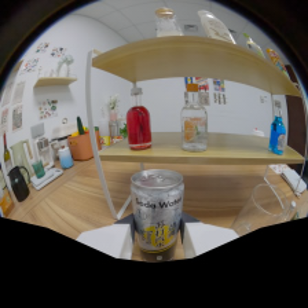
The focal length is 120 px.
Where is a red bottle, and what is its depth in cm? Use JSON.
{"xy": [139, 121], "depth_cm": 17.2}
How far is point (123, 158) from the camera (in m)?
0.172
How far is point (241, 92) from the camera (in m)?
1.415
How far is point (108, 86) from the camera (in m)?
1.269
